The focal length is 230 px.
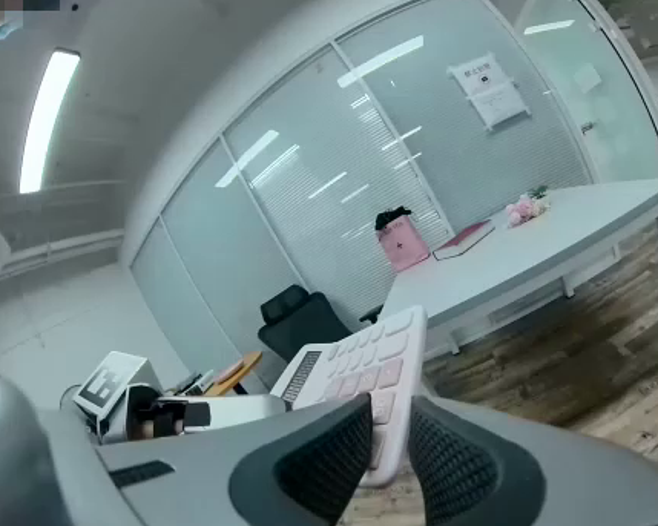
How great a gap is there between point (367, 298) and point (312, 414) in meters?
1.61

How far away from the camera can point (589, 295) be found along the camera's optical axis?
89.7 cm

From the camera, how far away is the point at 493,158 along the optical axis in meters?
1.19

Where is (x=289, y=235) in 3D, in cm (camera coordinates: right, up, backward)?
(-30.2, 20.7, -178.8)

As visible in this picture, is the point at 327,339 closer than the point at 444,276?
No

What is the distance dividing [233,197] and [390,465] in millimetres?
2094

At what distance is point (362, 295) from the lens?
5.461 ft

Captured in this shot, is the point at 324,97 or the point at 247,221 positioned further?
the point at 247,221

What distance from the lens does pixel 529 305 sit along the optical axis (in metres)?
1.24

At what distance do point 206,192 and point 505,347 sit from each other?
263.7 centimetres

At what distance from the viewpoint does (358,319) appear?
1.72 m

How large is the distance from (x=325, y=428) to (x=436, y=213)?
1525 millimetres

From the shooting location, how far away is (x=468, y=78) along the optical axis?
3.677 ft

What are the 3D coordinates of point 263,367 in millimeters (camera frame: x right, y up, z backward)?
(-685, -1010, -2209)

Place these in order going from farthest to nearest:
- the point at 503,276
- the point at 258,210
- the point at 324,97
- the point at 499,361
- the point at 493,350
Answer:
the point at 258,210 → the point at 324,97 → the point at 493,350 → the point at 499,361 → the point at 503,276

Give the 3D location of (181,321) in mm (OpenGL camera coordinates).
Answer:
(-1698, -621, -2513)

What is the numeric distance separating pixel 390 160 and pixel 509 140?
81.3 centimetres

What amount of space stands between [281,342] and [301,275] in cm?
53.6

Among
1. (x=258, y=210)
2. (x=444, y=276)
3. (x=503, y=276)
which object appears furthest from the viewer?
(x=258, y=210)

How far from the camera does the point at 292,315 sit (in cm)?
161.6

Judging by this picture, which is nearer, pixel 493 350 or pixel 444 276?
pixel 444 276

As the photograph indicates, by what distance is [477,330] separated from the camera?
1.42 meters

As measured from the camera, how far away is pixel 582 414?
1.478 ft
